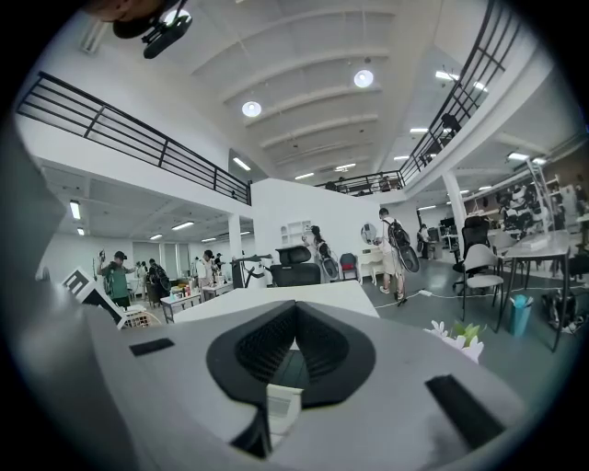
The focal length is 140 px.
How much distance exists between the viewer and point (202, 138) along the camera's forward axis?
318.6cm

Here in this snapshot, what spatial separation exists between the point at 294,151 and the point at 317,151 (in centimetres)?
124.1

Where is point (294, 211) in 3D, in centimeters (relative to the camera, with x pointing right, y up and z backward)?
(0.8, 57.9, -425.9)

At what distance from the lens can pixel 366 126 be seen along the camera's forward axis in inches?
204.22

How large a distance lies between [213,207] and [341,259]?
3.677m

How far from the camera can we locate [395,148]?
5852mm

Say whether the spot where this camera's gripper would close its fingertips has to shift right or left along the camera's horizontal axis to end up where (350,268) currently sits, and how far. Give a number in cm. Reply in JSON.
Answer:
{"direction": "right", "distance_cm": 152.7}

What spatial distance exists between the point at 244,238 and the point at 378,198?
692.9 centimetres

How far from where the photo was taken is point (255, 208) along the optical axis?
4.771 meters

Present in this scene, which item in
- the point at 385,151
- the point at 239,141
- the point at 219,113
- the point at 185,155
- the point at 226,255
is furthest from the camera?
the point at 226,255

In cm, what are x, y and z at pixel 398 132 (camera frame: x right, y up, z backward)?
(431.3, 404.4, -423.7)

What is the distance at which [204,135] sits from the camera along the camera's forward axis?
10.578ft

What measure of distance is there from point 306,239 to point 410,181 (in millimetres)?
4307

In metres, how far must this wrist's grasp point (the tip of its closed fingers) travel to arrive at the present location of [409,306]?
2.778

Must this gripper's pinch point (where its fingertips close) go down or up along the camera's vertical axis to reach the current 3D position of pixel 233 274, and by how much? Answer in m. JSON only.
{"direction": "down", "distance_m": 1.062}

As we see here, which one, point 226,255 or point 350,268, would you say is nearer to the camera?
point 350,268

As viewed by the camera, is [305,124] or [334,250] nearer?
[334,250]

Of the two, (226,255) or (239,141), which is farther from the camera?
(226,255)

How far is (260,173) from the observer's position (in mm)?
6820

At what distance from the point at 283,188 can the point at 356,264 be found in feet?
10.647

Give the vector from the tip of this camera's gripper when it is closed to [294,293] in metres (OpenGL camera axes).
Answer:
(0.005, -0.121, -0.246)

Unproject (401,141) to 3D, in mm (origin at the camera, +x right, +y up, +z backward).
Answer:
(5464, 4524, -5261)

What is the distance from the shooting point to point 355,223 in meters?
3.847

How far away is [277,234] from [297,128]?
483.9 cm

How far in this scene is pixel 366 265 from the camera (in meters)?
3.370

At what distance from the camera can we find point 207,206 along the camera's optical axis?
298.0 centimetres

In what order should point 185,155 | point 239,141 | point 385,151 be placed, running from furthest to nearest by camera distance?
point 385,151
point 239,141
point 185,155
